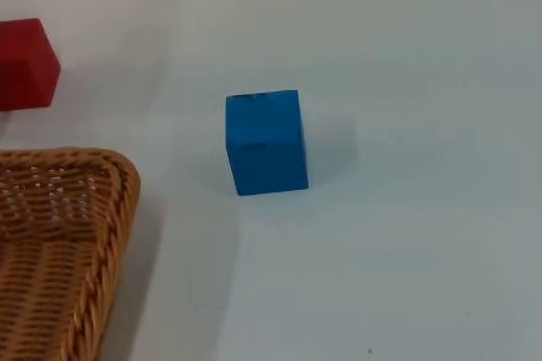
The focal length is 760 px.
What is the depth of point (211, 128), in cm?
57.6
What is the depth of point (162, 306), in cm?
47.1
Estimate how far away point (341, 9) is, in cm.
66.9
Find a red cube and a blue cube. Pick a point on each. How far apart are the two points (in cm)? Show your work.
Red cube: at (16, 60), depth ≈ 56.4 cm
Blue cube: at (266, 153), depth ≈ 49.9 cm
Difference across the image ≈ 20.5 cm
Depth difference = 56.4 - 49.9 = 6.5 cm
Total distance = √(difference across the image² + depth difference²) = √(20.5² + 6.5²) = 21.5 cm
